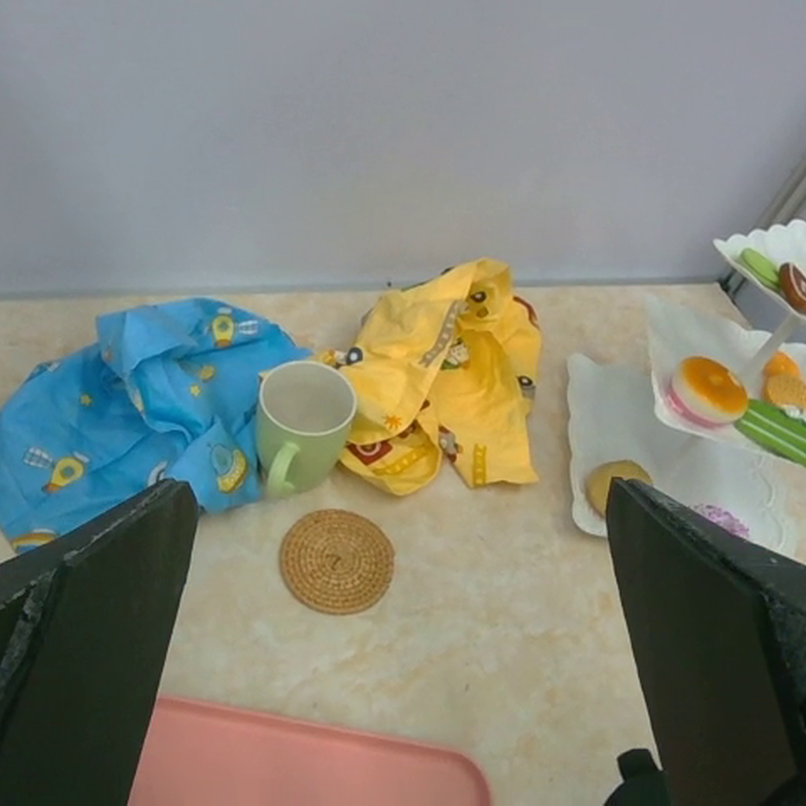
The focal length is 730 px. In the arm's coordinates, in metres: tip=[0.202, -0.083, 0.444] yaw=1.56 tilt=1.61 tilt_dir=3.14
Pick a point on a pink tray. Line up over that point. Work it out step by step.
Pink tray: at (225, 754)
Spot straight below the gripper: below the image
Error right in the image ≈ -0.028 m
Error up in the image ≈ 0.075 m
Image right, in the arm's axes = (cos(yaw), sin(yaw)) = (cos(1.56), sin(1.56)) = (0.011, 1.000)
Image up, in the arm's axes = (-sin(yaw), cos(yaw)) = (-1.000, 0.011)
Move = error right × image right + error up × image up = -0.028 × (0.011, 1.000) + 0.075 × (-1.000, 0.011) = (-0.075, -0.027) m
New position = tip + move = (0.202, -0.083) + (-0.075, -0.027) = (0.127, -0.110) m
Distance to move = √((-0.075)² + (-0.027)²) = 0.080 m
Already lined up (within 0.02 m)? 0.080 ≥ 0.02, so no
